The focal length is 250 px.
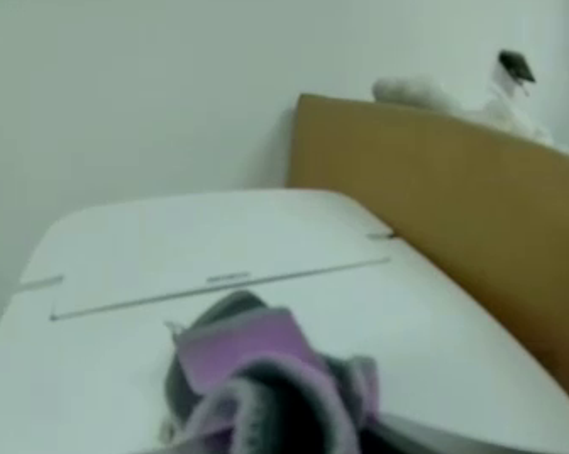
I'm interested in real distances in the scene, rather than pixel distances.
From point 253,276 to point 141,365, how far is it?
102 millimetres

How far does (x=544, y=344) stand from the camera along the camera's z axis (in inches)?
5.87

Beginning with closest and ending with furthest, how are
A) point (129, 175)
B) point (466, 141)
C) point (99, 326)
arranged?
point (99, 326), point (466, 141), point (129, 175)

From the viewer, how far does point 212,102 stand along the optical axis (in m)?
0.475

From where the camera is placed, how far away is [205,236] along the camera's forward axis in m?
0.249

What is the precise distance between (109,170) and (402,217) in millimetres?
488

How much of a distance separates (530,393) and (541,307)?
0.321 feet

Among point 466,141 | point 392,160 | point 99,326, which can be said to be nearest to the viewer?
point 99,326

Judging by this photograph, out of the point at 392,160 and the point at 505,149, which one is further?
the point at 392,160

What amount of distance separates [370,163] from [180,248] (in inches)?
10.99

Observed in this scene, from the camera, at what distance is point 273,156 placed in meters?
0.573

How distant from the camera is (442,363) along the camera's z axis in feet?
0.439

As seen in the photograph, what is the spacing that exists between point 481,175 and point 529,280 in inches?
4.68

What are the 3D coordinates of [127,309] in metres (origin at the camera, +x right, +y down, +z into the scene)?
(-0.108, 0.050, 0.158)

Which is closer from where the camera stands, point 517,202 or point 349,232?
point 517,202

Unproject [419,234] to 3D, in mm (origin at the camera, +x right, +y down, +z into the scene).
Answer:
(166, 4, 291)

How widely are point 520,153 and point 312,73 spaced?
1.503ft

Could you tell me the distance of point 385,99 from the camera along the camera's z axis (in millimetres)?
422

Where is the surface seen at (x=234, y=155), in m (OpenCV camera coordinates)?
(-0.102, -0.148, 0.535)

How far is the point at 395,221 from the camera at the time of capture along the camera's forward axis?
32.3 centimetres

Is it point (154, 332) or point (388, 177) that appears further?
point (388, 177)

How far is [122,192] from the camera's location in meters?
0.459

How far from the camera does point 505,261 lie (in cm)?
19.6
